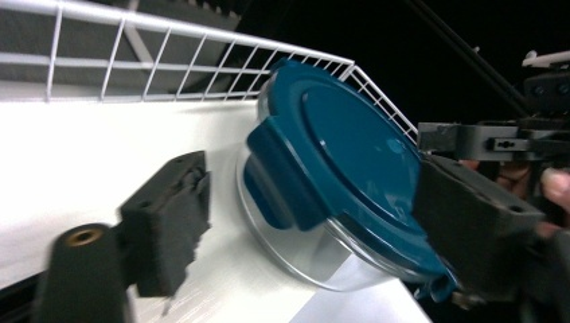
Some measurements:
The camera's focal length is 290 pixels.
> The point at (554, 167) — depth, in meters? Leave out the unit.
0.205
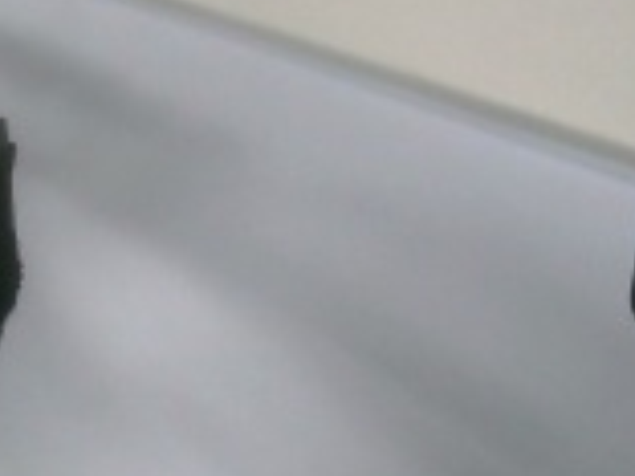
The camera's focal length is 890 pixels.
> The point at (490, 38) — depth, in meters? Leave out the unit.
0.279
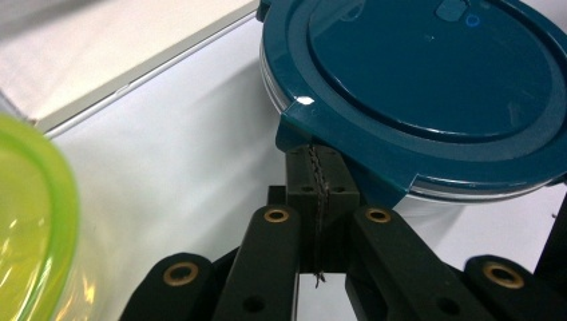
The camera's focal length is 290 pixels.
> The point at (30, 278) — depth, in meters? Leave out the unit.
0.079
